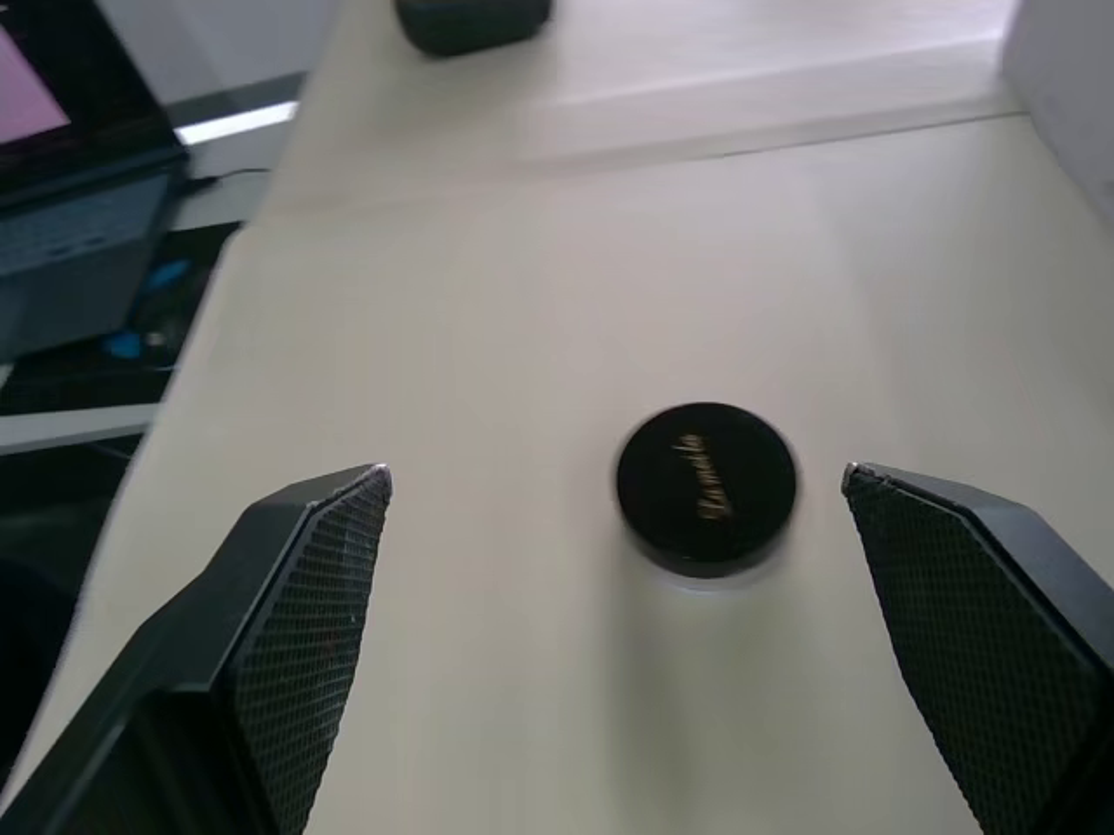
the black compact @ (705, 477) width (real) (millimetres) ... 48
